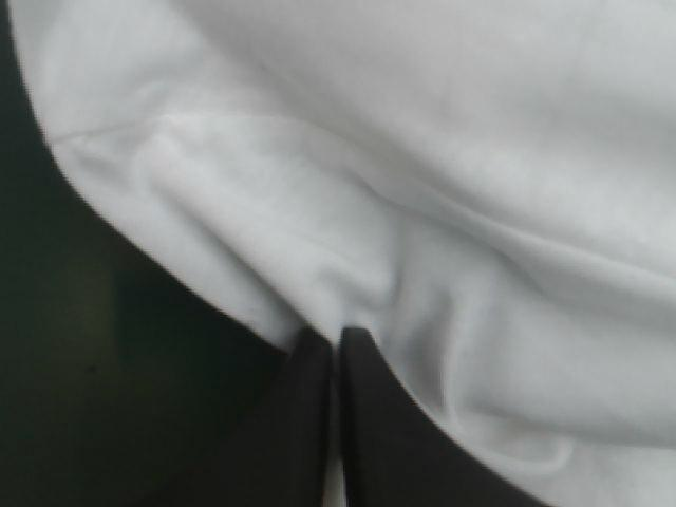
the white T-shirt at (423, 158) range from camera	106 millimetres
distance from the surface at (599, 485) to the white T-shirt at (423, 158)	84 millimetres
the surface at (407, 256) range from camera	114 millimetres
